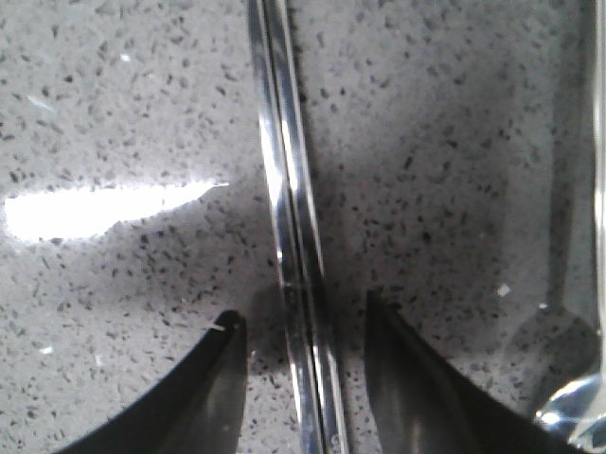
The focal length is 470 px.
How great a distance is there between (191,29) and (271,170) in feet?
0.12

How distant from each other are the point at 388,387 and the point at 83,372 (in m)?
0.09

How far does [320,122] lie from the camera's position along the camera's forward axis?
11.2cm

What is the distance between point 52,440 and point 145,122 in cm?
9.6

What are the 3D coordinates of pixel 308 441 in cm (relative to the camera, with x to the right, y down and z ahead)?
(0.2, 6.6, 13.8)

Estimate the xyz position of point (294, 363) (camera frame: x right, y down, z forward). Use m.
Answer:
(-0.002, 0.041, 0.130)

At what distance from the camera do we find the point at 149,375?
0.13 meters

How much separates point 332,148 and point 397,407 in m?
0.06

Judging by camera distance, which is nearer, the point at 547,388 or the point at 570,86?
the point at 570,86

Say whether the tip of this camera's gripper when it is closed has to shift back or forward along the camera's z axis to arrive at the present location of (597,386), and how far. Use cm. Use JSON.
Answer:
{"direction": "forward", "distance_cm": 1.9}

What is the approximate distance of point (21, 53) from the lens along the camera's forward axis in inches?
4.19

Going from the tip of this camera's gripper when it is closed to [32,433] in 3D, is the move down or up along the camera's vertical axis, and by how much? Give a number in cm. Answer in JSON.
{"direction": "down", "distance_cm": 3.0}

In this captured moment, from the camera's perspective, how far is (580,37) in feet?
0.36

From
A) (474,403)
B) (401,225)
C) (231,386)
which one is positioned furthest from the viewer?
(401,225)

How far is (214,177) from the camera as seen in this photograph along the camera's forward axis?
0.12 m

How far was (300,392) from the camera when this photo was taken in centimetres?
13.3

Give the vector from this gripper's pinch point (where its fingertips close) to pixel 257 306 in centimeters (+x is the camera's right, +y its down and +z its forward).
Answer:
(-1.5, -0.7, 0.9)

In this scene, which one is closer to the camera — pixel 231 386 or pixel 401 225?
pixel 231 386

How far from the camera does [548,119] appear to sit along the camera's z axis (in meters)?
0.11

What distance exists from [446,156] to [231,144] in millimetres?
53

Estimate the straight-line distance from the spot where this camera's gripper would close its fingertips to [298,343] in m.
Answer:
0.01

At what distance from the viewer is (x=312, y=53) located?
0.355 feet

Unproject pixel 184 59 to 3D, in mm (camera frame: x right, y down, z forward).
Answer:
(-27, -36, 108)

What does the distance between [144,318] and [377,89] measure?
0.08 m

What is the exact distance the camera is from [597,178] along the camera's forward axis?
11.8 centimetres

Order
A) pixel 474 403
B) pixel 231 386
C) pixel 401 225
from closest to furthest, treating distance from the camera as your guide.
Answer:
pixel 474 403 < pixel 231 386 < pixel 401 225
